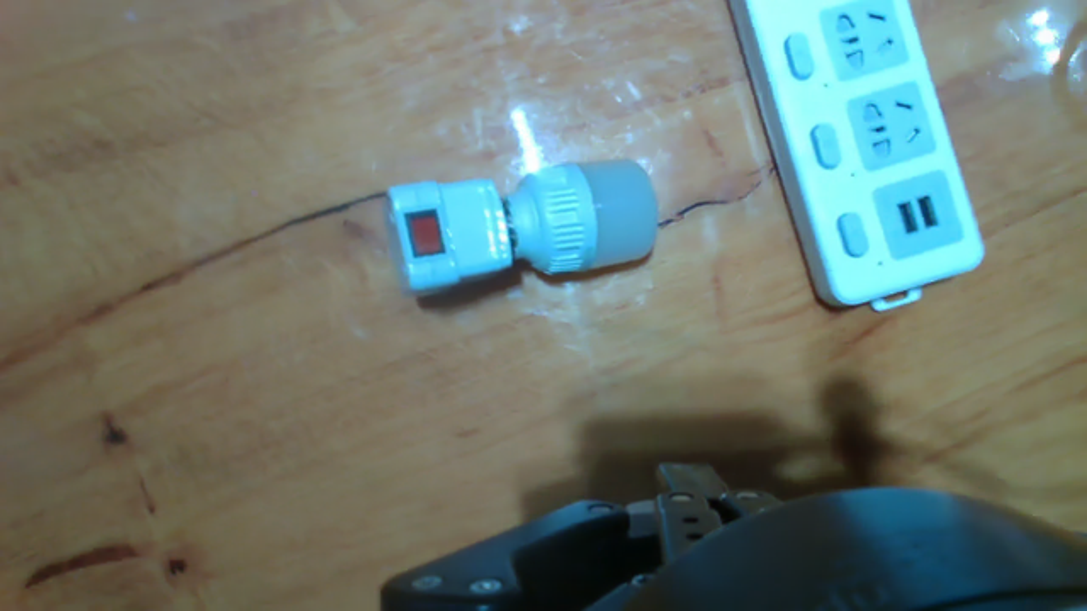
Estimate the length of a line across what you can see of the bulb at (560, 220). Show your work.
Physical size ≈ 11.6 cm
Opposite edges: (391, 242), (656, 208)
Apparent size = √((656 − 391)² + (242 − 208)²) = 267 px
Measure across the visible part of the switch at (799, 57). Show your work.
Physical size ≈ 2.1 cm
Opposite edges: (793, 34), (805, 78)
Apparent size = √((805 − 793)² + (78 − 34)²) = 46 px
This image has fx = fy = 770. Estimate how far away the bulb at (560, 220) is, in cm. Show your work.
Distance from the camera = focal length × physical size ÷ apparent size = 770 × 11.6 ÷ 267 = 33.5 cm
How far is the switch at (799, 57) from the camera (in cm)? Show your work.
Distance from the camera = focal length × physical size ÷ apparent size = 770 × 2.1 ÷ 46 = 35.2 cm
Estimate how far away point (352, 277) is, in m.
0.39
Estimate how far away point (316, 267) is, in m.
0.39
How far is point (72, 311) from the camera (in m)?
0.39
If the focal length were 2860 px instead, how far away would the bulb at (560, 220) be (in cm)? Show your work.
Distance from the camera = focal length × physical size ÷ apparent size = 2860 × 11.6 ÷ 267 = 124.3 cm
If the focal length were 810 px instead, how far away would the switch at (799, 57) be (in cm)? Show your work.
Distance from the camera = focal length × physical size ÷ apparent size = 810 × 2.1 ÷ 46 = 37.0 cm
